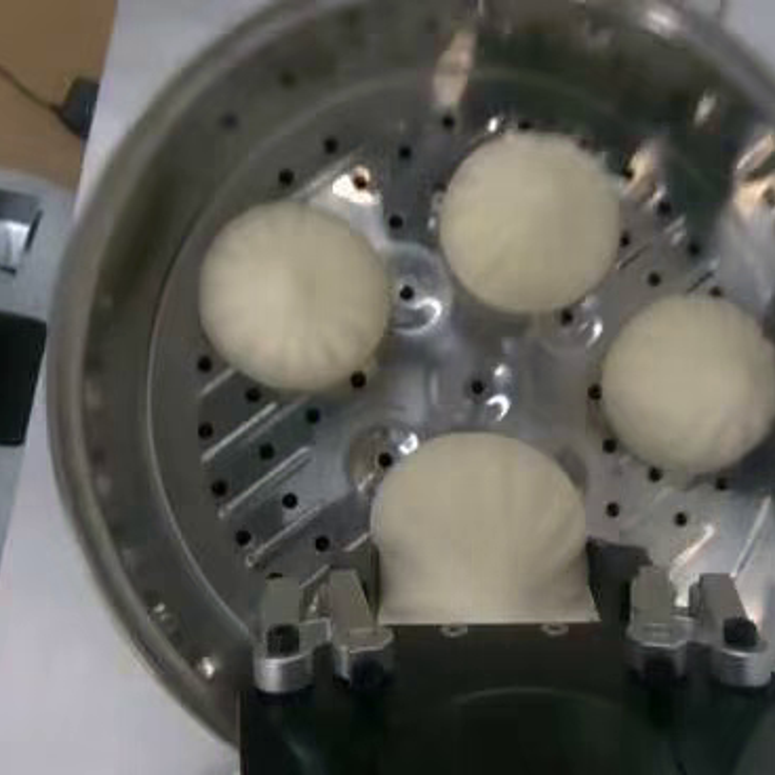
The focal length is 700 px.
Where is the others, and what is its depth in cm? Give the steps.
Location: (293, 295)
Endpoints: (203, 261), (384, 334)
Apparent span = √((384 - 203)² + (334 - 261)²) = 195 px
Real span ≈ 7.3 cm
Distance from the camera = focal length × real span / apparent span = 700 × 7.3 / 195 = 26.2 cm
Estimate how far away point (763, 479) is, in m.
0.300
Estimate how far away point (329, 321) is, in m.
0.261
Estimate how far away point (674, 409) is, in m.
0.266
